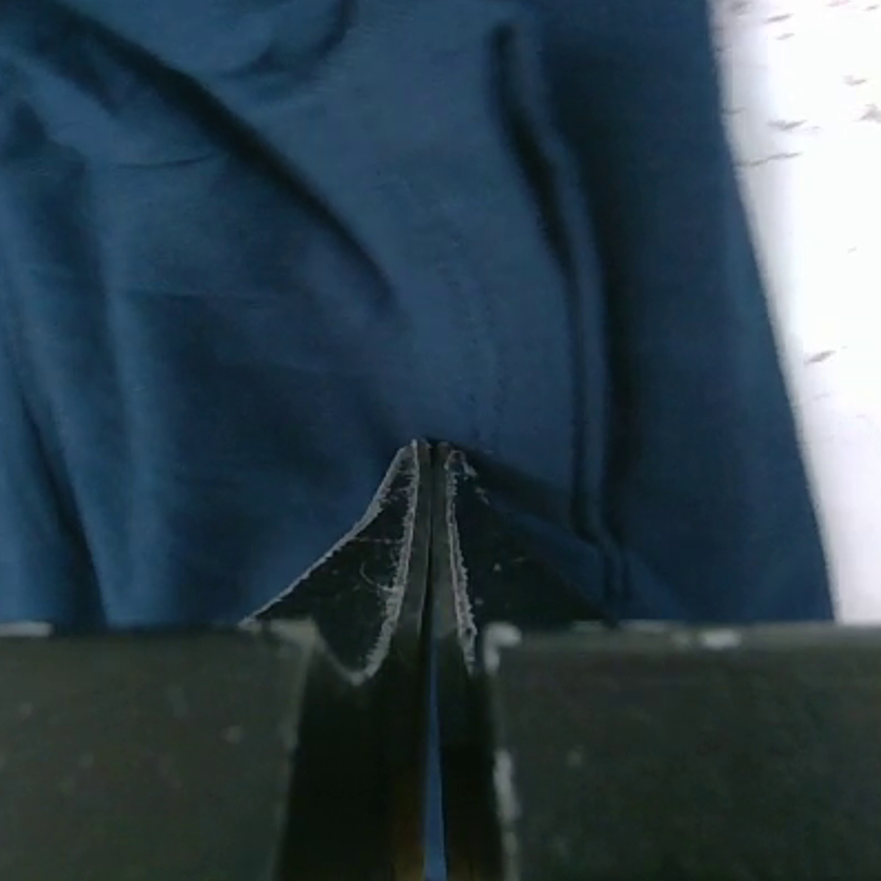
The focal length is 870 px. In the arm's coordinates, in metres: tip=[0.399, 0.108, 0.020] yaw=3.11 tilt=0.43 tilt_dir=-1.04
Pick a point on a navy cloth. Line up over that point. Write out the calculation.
Navy cloth: at (194, 163)
Spot straight below the gripper: (438, 462)
Gap right in the image ≈ -0.031 m
Gap up in the image ≈ 0.056 m
Image right, in the arm's axes = (cos(yaw), sin(yaw)) = (cos(3.11), sin(3.11)) = (-1.000, 0.032)
Image up, in the arm's axes = (-sin(yaw), cos(yaw)) = (-0.032, -1.000)
Move = gap right × image right + gap up × image up = -0.031 × (-1.000, 0.032) + 0.056 × (-0.032, -1.000) = (0.029, -0.057) m
New position = tip + move = (0.399, 0.108) + (0.029, -0.057) = (0.428, 0.051) m
Length of the move = √(0.029² + (-0.057)²) = 0.064 m
Lined up to begin with (within 0.02 m)? 0.064 ≥ 0.02, so no
